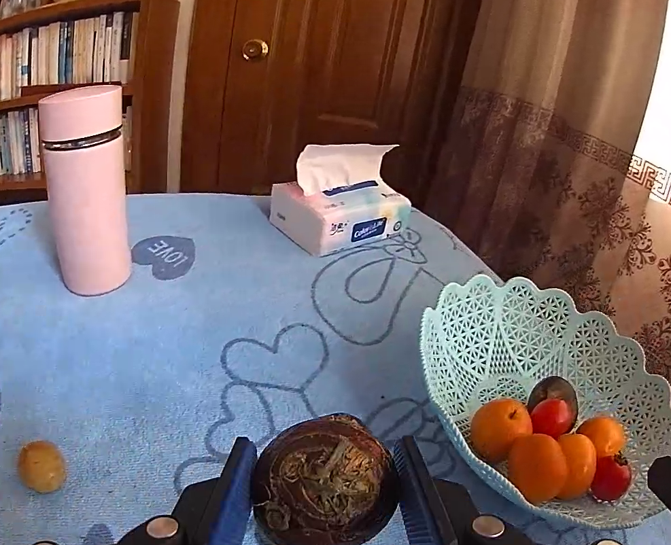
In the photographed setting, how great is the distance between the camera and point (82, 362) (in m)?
0.236

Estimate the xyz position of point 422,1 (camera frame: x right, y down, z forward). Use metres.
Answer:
(0.259, -0.827, 1.049)

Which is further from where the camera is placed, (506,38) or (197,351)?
(506,38)

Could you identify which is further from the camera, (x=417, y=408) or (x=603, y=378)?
(x=603, y=378)

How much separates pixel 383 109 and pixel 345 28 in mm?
279

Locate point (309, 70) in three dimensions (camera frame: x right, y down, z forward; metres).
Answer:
(-0.072, -0.606, 1.141)

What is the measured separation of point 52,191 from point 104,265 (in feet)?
0.243

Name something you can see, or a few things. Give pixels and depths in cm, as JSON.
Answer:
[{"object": "dark brown fruit", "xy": [326, 484], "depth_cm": 9.2}, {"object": "brown door", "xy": [330, 28], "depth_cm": 108.3}]

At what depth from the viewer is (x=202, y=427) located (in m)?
0.216

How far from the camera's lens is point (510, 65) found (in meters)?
0.804

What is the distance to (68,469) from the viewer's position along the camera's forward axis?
6.73 inches

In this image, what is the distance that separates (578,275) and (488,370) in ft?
2.343

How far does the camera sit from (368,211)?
41.9cm

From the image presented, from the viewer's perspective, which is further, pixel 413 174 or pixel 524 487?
pixel 413 174

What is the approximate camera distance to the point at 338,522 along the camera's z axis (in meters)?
0.088

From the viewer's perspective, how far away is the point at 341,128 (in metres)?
1.233

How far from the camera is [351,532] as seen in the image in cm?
8.9

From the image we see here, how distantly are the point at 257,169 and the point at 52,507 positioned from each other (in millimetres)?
1212
